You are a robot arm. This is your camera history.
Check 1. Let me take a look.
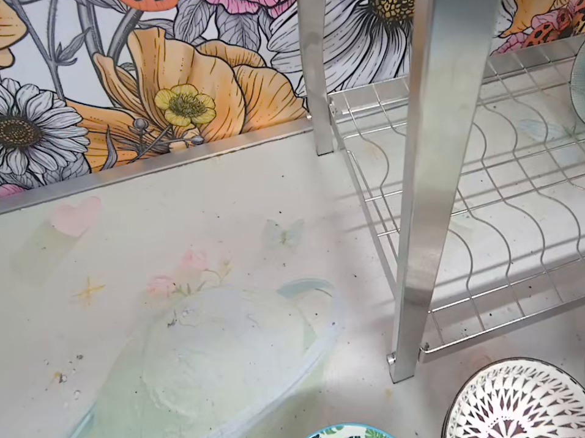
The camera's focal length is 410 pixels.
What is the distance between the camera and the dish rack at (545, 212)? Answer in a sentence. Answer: That's 16.0 inches.
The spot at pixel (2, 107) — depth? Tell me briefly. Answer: 19.4 inches, roughly.
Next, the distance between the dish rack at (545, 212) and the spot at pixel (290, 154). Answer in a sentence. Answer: It's about 11.9 inches.
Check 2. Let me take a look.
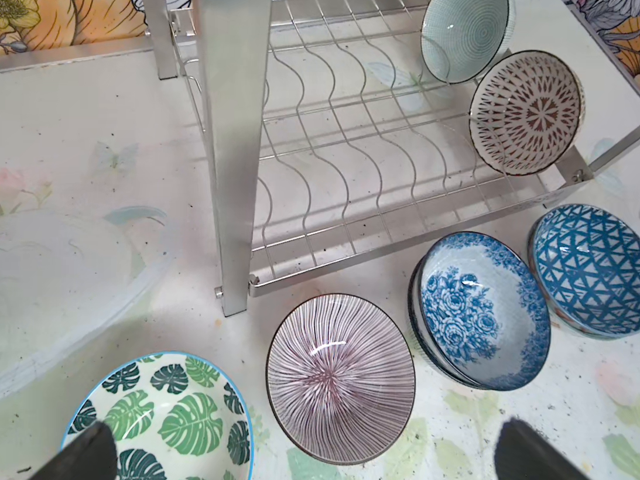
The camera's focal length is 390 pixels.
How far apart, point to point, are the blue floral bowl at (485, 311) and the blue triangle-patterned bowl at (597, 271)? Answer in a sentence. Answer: The distance is about 5.5 inches.
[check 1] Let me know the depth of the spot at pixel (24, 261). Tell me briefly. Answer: Close to 19.5 inches.
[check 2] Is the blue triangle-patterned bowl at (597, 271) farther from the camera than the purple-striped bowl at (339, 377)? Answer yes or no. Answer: Yes
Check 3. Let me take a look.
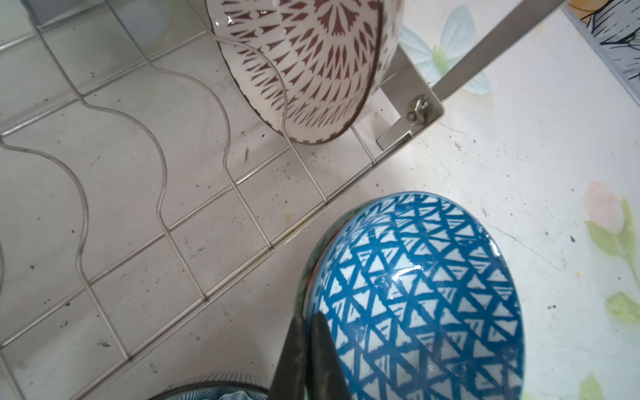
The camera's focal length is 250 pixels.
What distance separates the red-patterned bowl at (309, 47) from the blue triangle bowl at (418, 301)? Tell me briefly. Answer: Around 6.1 inches.
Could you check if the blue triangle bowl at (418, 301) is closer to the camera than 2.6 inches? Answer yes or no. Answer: No
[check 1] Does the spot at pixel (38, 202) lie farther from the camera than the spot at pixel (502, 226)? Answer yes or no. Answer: Yes
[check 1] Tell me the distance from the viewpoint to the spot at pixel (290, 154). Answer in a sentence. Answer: Its depth is about 20.2 inches.
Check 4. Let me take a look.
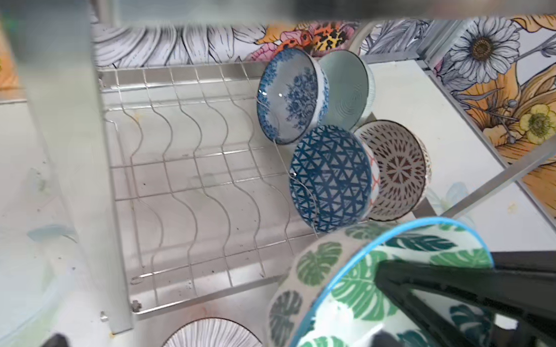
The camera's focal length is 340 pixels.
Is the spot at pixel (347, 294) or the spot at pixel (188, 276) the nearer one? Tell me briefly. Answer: The spot at pixel (347, 294), by the look of it.
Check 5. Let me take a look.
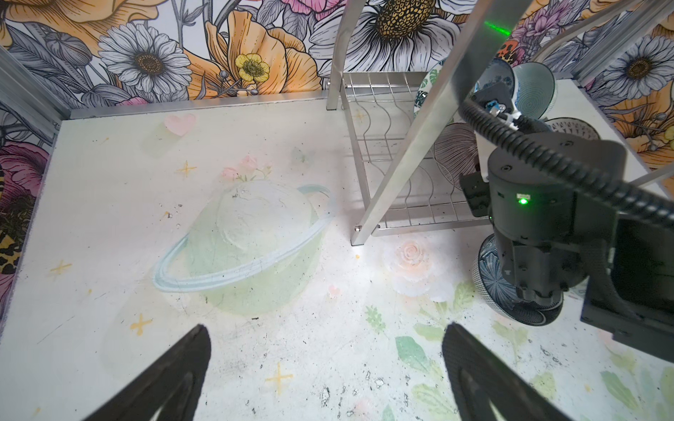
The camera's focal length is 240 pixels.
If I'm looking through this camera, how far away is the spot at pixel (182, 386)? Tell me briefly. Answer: About 3.0 inches.
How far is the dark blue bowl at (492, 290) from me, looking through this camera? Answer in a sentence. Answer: I'd say 14.2 inches.
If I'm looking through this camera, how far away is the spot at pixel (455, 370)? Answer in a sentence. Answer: It's about 3.7 inches away.
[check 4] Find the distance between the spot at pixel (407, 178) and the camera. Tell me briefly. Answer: Depth: 16.1 inches.
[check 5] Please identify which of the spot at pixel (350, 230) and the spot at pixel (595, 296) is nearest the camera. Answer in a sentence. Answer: The spot at pixel (595, 296) sits closer.
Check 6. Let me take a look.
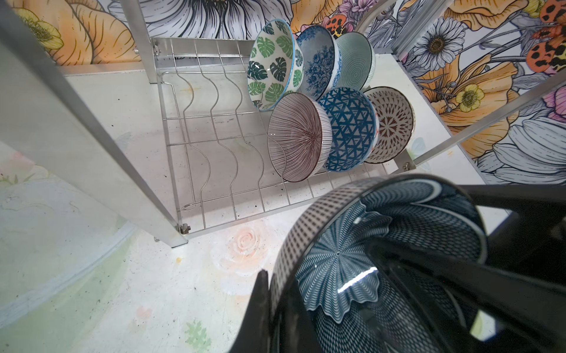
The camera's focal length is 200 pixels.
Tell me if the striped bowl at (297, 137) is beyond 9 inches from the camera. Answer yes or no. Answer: Yes
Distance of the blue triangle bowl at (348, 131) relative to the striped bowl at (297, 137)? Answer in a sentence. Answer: It's about 3.1 inches.
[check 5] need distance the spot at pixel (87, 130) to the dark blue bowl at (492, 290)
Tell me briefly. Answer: Roughly 27.3 inches.
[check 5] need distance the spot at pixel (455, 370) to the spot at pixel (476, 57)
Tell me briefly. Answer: About 5.2 inches.
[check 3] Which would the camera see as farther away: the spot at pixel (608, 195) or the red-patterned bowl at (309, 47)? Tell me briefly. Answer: The spot at pixel (608, 195).
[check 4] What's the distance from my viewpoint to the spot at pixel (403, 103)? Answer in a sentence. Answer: The depth is 26.1 inches.
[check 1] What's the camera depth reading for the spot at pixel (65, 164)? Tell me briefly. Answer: Around 22.1 inches.
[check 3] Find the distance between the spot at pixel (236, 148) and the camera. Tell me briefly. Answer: About 7.0 inches from the camera.
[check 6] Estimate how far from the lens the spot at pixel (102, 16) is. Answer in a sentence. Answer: It's 11.9 inches away.
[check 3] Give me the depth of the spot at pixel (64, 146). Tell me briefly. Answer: Approximately 6.0 inches.
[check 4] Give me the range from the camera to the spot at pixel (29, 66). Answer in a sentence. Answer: The camera is 2.9 inches from the spot at pixel (29, 66).
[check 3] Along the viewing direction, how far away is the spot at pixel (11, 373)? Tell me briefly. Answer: About 5.3 inches from the camera.
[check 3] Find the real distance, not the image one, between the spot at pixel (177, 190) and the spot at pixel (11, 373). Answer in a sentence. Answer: They're about 4.8 inches apart.
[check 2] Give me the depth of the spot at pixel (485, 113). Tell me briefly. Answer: About 17.5 inches.
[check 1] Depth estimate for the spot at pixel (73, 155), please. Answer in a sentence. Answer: It's 21.7 inches away.
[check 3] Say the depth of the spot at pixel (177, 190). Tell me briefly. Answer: 6.5 inches, roughly.
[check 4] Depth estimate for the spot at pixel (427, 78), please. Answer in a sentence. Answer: It's roughly 28.8 inches from the lens.
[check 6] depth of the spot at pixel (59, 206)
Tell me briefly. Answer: About 9.6 inches.
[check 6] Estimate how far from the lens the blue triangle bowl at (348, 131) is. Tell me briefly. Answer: Roughly 11.7 inches from the viewpoint.
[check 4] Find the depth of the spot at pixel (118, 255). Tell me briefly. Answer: About 6.9 inches.
